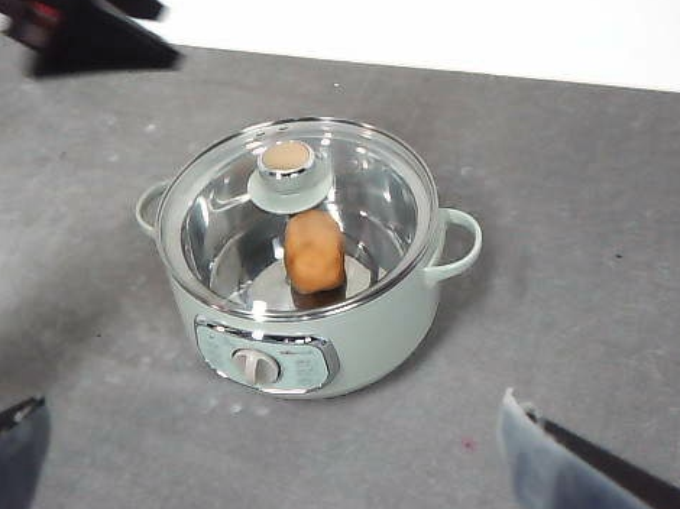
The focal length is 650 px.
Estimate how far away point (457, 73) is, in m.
0.86
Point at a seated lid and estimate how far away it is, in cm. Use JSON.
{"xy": [301, 220], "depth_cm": 56.6}
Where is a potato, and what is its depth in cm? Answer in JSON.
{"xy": [316, 250], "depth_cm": 56.5}
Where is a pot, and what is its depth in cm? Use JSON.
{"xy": [306, 323], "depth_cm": 48.3}
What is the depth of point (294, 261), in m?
0.57
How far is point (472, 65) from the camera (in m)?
0.85
